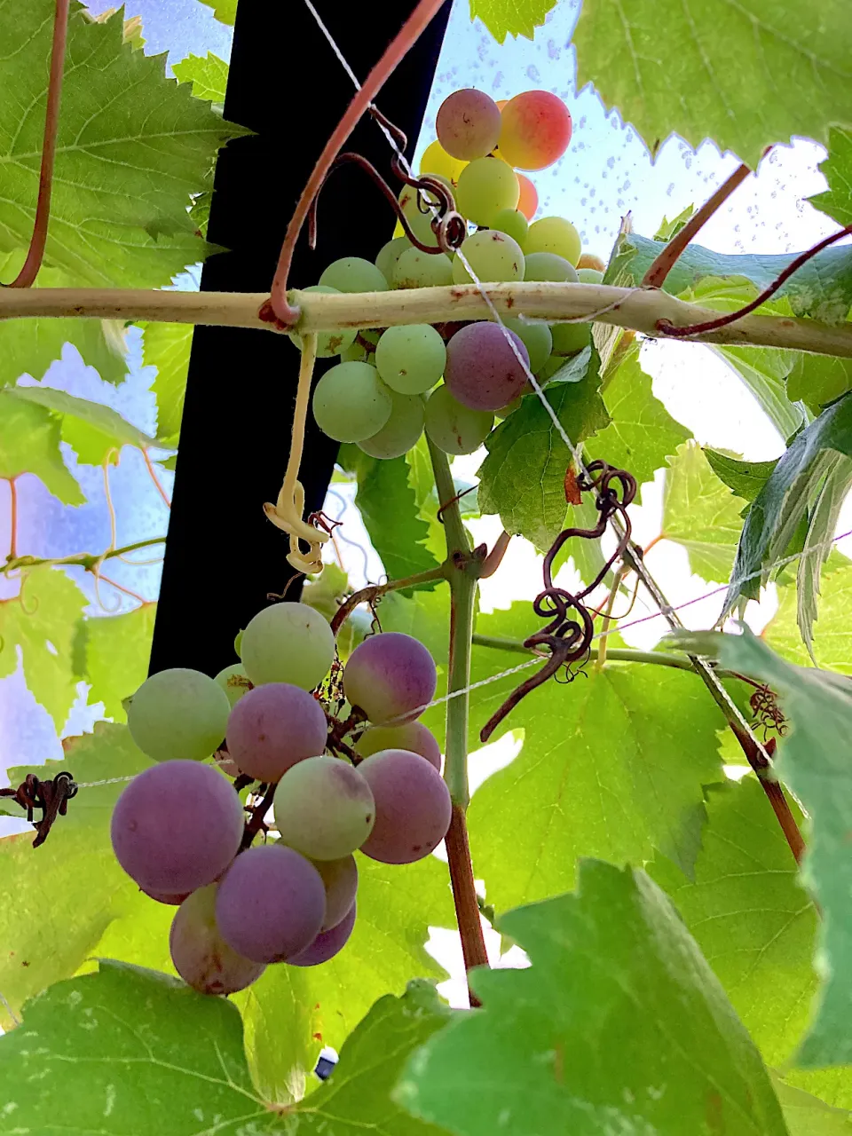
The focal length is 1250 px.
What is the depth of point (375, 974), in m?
0.285
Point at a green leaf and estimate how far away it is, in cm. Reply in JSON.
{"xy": [588, 769], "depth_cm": 32.1}
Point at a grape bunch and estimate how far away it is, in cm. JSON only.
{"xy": [292, 774], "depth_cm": 20.2}
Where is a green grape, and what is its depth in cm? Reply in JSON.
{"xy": [351, 402], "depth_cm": 23.7}
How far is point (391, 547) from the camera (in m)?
0.313
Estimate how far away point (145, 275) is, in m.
0.266
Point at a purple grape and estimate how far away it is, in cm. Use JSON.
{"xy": [177, 827], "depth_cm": 19.3}
